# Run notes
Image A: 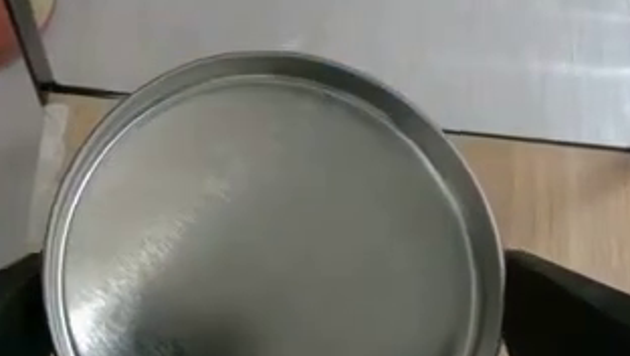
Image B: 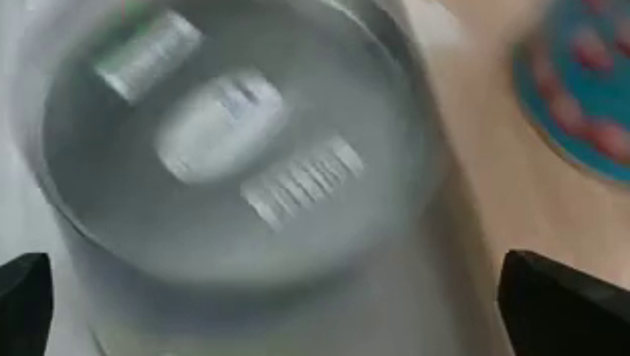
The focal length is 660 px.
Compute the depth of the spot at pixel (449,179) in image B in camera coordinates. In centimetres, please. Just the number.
17.6

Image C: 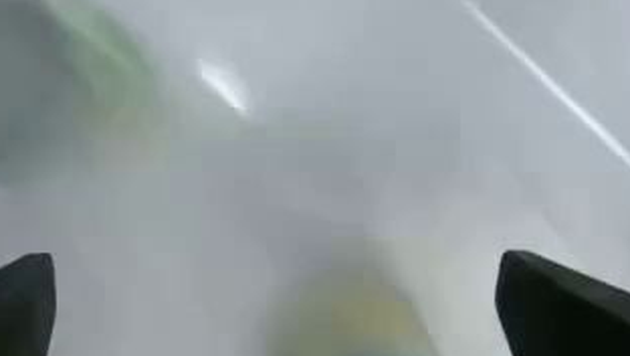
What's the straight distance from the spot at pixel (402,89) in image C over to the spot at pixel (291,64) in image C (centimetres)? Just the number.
4.5

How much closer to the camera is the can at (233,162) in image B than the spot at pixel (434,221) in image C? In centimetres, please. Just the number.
16.5

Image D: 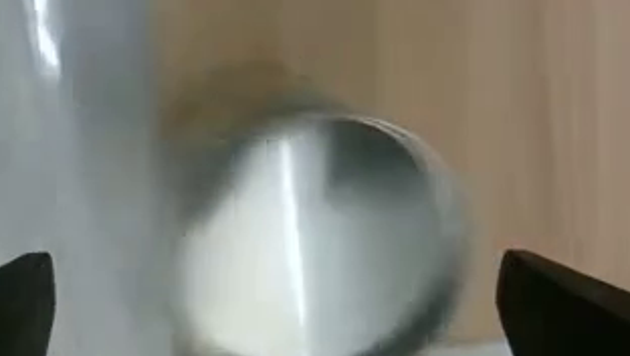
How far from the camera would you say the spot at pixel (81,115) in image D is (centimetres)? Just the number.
26.6

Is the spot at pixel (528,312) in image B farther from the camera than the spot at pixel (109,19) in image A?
Nope.

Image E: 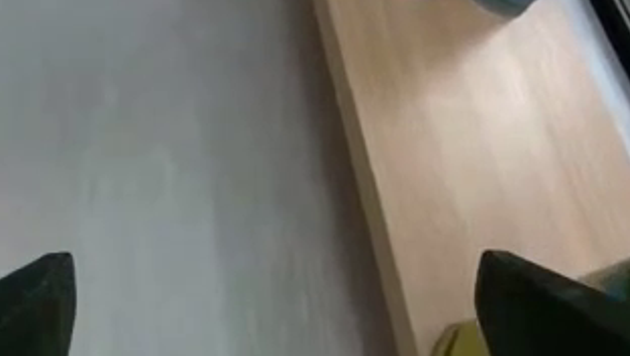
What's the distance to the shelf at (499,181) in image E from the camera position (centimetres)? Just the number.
34.3

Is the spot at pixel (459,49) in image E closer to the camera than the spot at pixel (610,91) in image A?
Nope.

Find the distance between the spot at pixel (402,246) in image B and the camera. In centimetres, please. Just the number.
20.9

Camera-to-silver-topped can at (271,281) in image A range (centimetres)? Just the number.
10.0

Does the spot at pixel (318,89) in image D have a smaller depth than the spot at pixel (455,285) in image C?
Yep.

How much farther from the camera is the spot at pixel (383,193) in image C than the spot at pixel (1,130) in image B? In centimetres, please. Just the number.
7.0

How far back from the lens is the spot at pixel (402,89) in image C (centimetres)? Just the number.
26.4

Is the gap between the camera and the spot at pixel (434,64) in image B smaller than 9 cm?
Nope.

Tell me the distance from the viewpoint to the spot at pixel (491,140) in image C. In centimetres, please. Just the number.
26.7

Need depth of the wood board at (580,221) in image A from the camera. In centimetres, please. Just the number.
22.3

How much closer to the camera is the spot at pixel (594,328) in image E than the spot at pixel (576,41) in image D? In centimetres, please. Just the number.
17.5

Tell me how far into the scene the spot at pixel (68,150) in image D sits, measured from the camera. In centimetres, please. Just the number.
26.8

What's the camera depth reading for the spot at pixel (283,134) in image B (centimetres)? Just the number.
11.3

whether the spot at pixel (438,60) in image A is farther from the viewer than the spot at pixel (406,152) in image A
Yep.

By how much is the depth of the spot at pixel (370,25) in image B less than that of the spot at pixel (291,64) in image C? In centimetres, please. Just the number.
13.5

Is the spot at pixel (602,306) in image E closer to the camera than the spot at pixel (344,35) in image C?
Yep.

